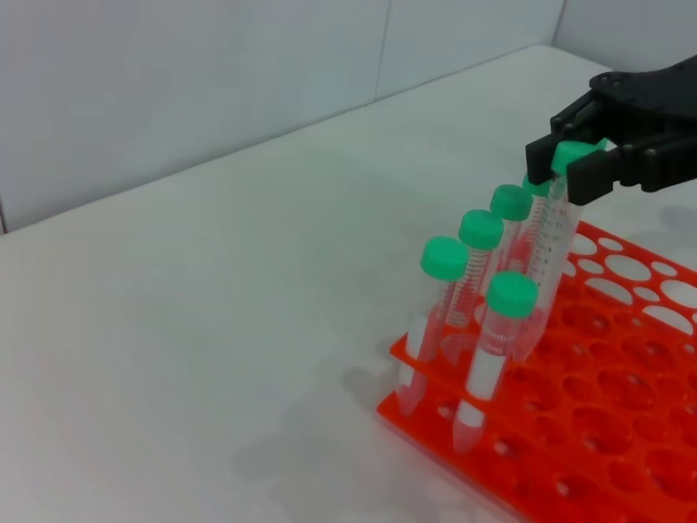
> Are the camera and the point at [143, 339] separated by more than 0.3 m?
Yes
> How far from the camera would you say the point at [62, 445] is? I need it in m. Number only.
0.336
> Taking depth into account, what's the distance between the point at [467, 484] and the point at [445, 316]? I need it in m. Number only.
0.092
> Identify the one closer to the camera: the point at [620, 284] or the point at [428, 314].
point at [428, 314]
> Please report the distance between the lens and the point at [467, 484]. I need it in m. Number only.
0.346
